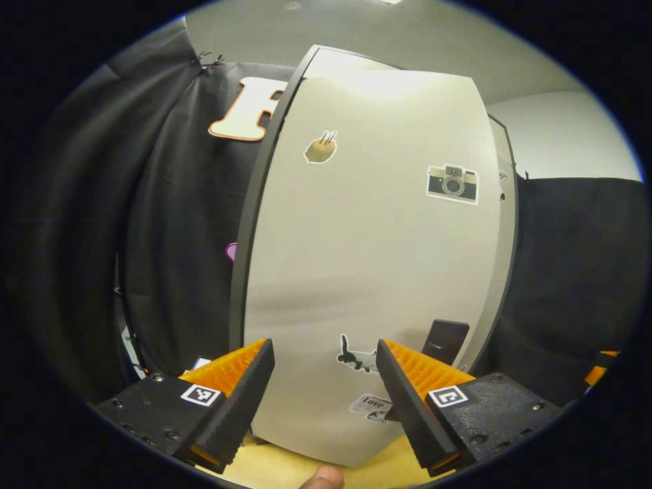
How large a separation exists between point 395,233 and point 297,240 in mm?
97

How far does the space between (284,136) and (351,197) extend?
4.93 inches

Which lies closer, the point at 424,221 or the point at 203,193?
the point at 424,221

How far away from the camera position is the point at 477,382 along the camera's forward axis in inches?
2.34

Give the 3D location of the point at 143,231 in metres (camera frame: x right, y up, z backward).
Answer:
(-0.499, 0.042, -0.438)

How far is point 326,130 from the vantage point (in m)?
0.220

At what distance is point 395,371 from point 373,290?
0.105 metres

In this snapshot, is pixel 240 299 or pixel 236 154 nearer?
pixel 240 299

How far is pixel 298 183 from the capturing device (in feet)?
0.730

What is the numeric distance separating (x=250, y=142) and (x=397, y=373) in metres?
0.648

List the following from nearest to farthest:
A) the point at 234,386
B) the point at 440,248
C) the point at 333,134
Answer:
1. the point at 234,386
2. the point at 440,248
3. the point at 333,134

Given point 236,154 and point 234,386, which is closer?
point 234,386

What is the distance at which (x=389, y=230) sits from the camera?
19.7 centimetres

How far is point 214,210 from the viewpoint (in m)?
0.543

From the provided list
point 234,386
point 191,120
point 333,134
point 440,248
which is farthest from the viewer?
point 191,120

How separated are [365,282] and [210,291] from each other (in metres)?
0.535

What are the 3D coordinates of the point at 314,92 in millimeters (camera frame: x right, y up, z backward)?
(-16, 239, -229)

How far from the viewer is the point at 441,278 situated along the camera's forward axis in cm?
18.0

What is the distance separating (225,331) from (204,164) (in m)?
0.576

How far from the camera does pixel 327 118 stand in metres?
0.221

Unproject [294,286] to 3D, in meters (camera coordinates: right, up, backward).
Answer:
(-0.032, -0.048, -0.216)

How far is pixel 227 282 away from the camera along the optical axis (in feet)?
1.890

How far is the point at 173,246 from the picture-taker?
0.509 metres
